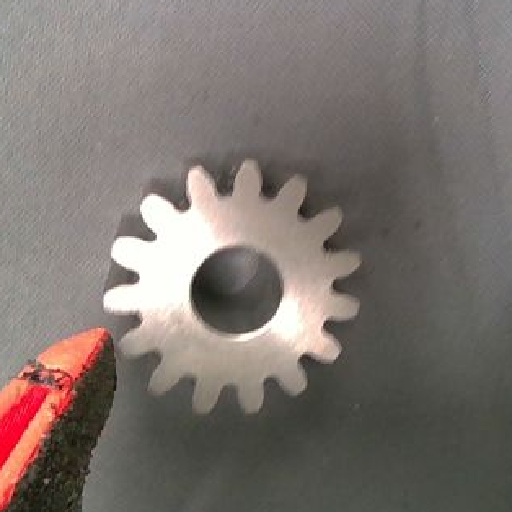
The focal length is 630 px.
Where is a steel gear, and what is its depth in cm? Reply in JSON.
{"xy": [240, 219], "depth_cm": 11.5}
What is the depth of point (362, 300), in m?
0.133
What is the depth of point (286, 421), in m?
0.132
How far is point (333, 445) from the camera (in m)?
0.135
